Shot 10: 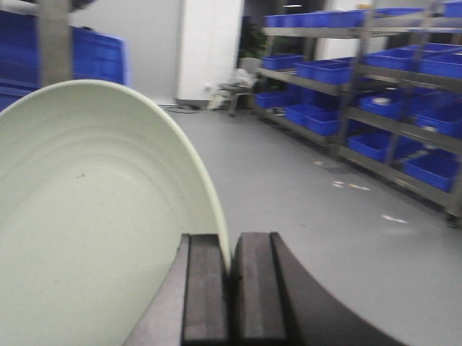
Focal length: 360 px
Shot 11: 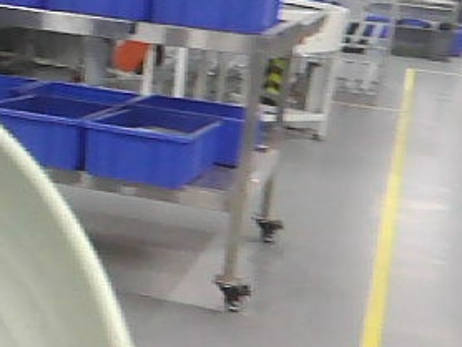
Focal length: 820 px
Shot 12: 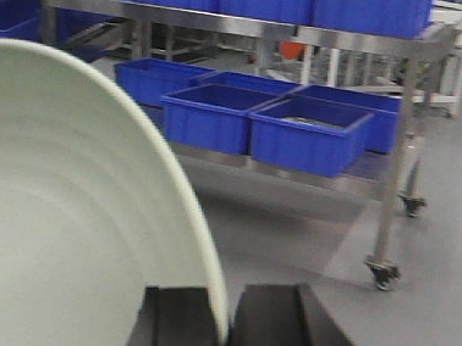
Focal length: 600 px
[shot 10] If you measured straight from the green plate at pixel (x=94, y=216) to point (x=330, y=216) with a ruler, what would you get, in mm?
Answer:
2294 millimetres
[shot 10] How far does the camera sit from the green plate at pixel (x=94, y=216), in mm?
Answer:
199 millimetres
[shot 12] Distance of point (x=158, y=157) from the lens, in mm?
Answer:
149 millimetres
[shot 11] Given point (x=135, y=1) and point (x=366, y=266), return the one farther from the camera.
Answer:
Point (x=366, y=266)
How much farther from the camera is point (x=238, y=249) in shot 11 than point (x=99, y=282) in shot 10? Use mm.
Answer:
2302 millimetres
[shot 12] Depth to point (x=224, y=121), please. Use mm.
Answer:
2224 millimetres
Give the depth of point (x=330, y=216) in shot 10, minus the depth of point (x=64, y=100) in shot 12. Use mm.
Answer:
2180 millimetres
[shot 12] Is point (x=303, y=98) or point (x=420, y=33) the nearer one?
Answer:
Point (x=420, y=33)
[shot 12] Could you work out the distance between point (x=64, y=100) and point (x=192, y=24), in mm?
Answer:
2102 millimetres
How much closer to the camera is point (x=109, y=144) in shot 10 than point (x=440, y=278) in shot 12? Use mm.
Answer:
2010 millimetres
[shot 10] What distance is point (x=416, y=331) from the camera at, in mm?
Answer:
1480 millimetres
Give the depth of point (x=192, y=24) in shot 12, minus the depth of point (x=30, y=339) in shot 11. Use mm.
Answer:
2049 millimetres
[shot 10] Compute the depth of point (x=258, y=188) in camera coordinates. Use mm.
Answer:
2686 millimetres
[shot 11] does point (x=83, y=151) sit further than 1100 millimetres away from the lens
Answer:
Yes
